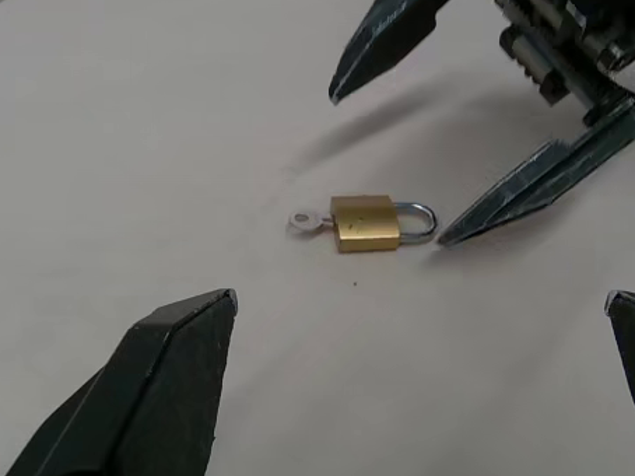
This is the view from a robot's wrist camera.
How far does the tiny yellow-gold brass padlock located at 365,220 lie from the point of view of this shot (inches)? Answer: 8.9 inches
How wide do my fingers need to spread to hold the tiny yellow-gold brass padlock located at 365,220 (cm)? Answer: 2.7 centimeters
